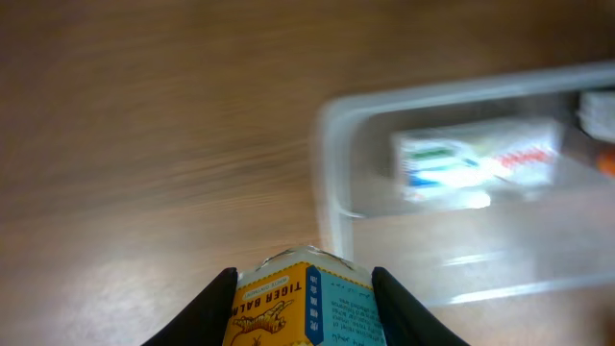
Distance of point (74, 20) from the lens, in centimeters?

21 centimeters

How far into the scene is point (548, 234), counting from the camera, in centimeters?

31 centimeters

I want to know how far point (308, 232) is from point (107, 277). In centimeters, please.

19 centimeters

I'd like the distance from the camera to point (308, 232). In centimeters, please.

28 centimeters

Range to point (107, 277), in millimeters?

281 millimeters

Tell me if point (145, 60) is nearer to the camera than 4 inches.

no

